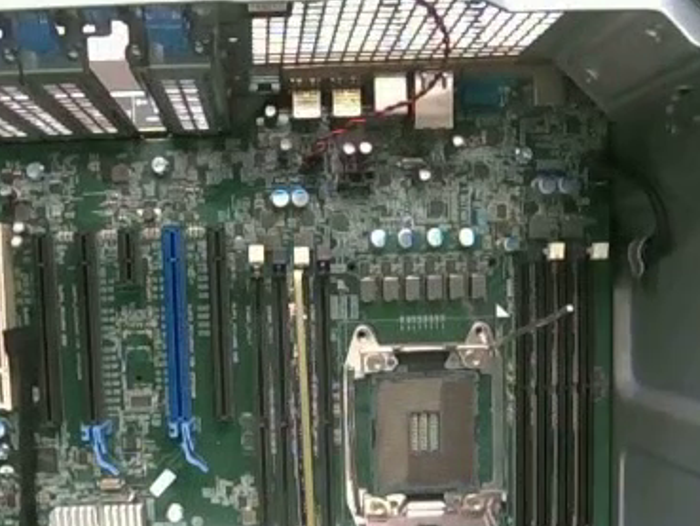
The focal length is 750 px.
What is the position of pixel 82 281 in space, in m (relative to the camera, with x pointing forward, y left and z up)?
(0.338, 0.124, -0.009)

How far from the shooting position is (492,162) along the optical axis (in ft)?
1.208

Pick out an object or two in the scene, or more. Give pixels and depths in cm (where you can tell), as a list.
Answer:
- ram [306,432]
- empty processor socket [423,432]: 35.8 cm
- green motherboard [139,449]: 34.3 cm

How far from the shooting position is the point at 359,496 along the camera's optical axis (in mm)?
352

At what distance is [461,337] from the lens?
363 millimetres

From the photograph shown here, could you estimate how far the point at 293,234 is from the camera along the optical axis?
1.165 feet

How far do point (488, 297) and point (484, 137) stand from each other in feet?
0.246

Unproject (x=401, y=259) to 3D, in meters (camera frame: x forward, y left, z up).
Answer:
(0.361, -0.023, 0.001)

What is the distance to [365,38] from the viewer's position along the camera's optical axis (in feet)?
0.973

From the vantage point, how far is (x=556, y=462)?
1.201ft

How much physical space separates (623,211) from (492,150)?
0.067 meters

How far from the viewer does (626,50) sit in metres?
0.273

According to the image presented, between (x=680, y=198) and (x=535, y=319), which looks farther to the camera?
(x=535, y=319)

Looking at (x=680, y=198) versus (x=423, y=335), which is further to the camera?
(x=423, y=335)

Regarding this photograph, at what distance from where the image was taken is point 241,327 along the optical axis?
351 mm

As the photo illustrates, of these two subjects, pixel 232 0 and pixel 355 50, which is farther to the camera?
pixel 355 50

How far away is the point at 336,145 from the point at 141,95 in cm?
10.7

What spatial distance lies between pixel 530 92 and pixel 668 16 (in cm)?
12.8
